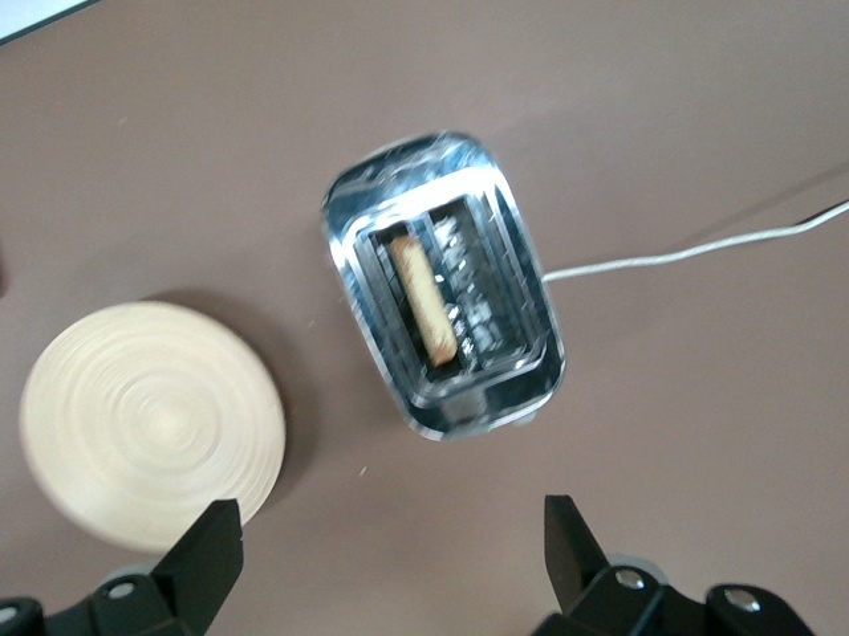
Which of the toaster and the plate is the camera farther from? Farther: the plate
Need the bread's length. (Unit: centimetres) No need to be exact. It's 11 cm long.
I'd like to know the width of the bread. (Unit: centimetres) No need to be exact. Probably around 3 cm.
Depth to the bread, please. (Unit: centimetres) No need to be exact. The bread sits about 41 cm away.
